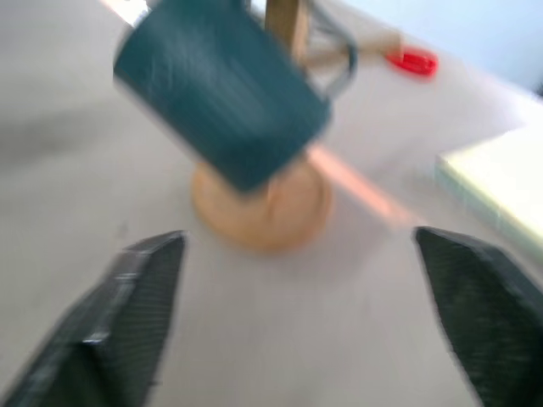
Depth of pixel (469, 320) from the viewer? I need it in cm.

7.4 centimeters.

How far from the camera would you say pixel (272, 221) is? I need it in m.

0.264 meters.

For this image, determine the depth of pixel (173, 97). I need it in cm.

14.5 centimeters.

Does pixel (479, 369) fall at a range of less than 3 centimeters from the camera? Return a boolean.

False

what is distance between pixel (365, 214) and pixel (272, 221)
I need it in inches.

3.4 inches.

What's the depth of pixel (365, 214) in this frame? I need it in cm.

29.2 centimeters.

